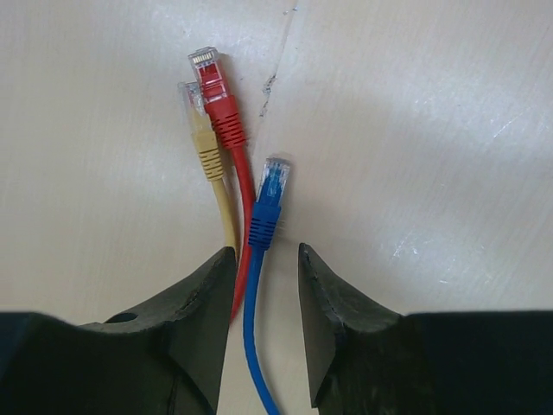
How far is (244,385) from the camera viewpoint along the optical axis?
0.202 m

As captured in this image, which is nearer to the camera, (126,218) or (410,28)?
(410,28)

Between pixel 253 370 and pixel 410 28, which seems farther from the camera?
pixel 253 370

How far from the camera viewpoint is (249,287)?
17.3cm

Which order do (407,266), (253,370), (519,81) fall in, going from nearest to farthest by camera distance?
(519,81)
(407,266)
(253,370)

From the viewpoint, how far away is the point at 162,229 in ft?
0.593

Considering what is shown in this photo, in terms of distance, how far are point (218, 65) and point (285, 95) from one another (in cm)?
3.2

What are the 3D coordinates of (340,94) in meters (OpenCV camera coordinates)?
(0.027, -0.051, 0.149)

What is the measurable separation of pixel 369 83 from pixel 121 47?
0.114m

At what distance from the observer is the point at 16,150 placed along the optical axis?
0.179 metres

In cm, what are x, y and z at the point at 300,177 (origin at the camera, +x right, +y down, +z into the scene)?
(1.0, -1.5, 16.2)

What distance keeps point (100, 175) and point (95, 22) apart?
7.2cm

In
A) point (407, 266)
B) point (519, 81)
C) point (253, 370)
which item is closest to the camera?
point (519, 81)

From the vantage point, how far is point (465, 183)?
15.3cm

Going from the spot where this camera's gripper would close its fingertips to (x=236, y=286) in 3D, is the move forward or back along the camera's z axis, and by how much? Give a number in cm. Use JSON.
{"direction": "forward", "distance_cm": 2.9}

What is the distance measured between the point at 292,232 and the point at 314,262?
52mm

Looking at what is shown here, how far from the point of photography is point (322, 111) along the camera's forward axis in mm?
152

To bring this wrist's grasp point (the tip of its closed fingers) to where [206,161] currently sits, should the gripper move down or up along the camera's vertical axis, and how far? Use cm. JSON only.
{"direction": "up", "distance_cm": 4.1}

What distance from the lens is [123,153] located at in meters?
0.171

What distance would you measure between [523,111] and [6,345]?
177 millimetres

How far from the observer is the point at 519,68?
13.7 cm

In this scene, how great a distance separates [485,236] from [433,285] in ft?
0.110

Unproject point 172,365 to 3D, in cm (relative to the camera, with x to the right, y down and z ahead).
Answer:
(-1.9, 2.8, 6.2)

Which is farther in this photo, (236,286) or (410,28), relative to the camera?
(236,286)

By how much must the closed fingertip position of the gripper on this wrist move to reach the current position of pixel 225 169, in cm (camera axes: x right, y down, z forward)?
(-2.1, -3.9, 1.8)

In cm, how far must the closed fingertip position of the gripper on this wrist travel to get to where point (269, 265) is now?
3.0

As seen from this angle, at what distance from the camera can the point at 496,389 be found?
0.029 m
